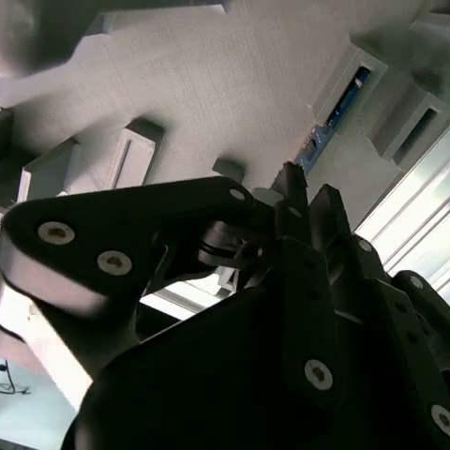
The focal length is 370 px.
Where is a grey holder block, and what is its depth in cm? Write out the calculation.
Position in the image: (141, 140)
Opposite edges: (116, 151), (150, 164)
Size in pixels = sqrt((150 - 116)^2 + (164 - 151)^2) = 36 px
True size: about 1.8 cm
Distance = focal length * true size / size in pixels = 370 * 1.8 / 36 = 18.5 cm
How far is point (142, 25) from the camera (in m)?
0.167
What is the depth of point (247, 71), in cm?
17.7
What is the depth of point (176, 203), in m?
0.098
